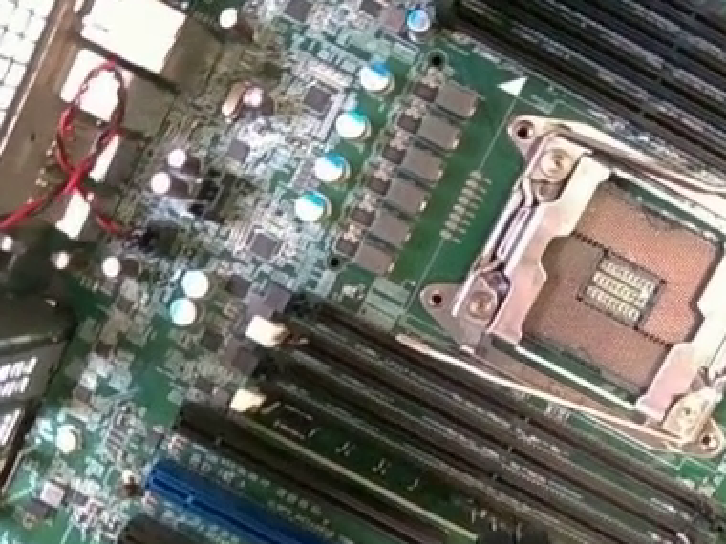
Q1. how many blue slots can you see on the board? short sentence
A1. There is one blue slot.

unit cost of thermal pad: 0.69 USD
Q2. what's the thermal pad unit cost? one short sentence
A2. The thermal pad costs 0.69 USD per unit.

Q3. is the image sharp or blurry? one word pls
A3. Blurry

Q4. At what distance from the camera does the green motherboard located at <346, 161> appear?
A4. The estimated depth of the green motherboard located at <346, 161> from the camera is 230 mm.

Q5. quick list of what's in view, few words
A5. circuit board, CPU socket, memory slots, capacitors, red and black wires

